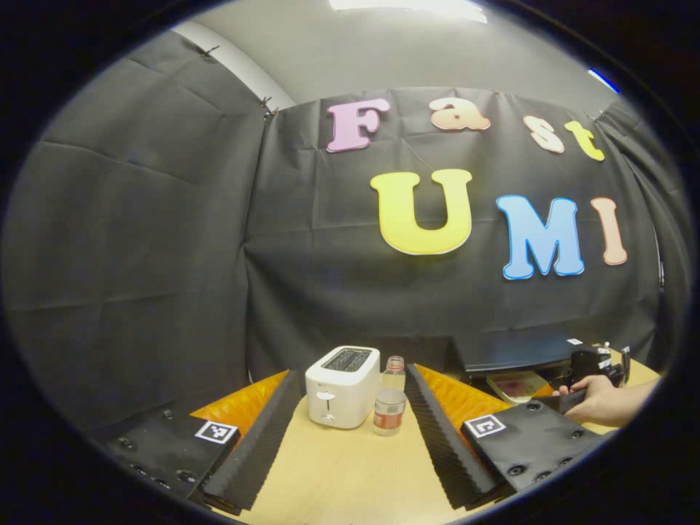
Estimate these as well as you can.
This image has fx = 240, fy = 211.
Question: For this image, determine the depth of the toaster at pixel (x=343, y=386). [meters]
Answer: 0.402 meters.

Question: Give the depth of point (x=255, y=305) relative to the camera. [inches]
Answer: 32.9 inches.

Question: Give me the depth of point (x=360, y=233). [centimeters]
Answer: 79.6 centimeters.

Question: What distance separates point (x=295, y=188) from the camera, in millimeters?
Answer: 904 millimeters.

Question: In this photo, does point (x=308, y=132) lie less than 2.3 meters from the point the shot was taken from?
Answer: Yes.

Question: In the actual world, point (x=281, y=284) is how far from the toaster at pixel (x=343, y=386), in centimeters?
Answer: 53.7 centimeters.

